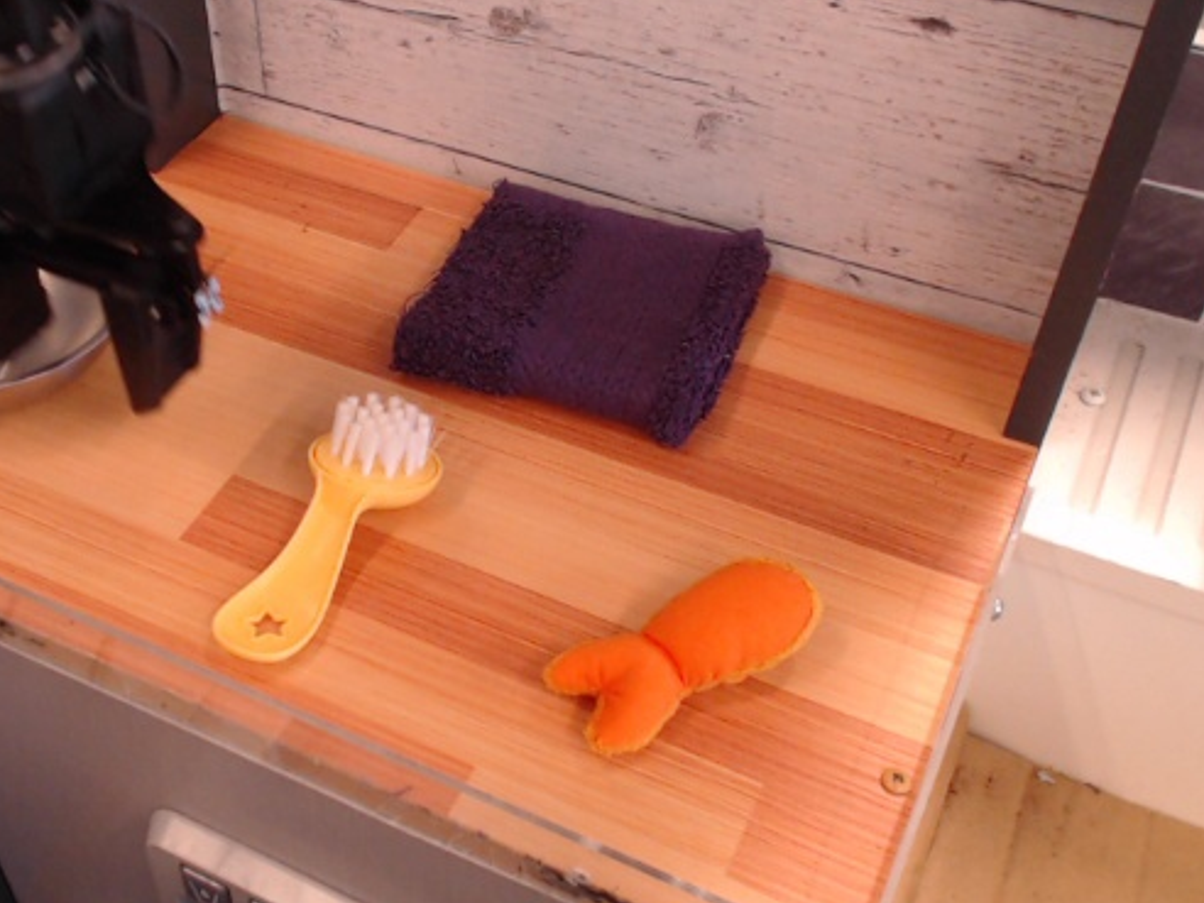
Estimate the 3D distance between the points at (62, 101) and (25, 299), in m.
0.095
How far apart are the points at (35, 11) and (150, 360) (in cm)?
10.1
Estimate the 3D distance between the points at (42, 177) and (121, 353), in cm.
5.6
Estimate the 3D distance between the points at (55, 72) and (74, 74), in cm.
1.6
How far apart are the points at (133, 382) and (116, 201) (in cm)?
5.5
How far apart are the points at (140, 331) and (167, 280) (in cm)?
1.6
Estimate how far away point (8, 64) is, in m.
0.371
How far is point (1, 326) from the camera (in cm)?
45.7
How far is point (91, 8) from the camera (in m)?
0.393
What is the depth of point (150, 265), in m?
0.403
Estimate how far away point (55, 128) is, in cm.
38.7
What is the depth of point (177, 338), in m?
0.440
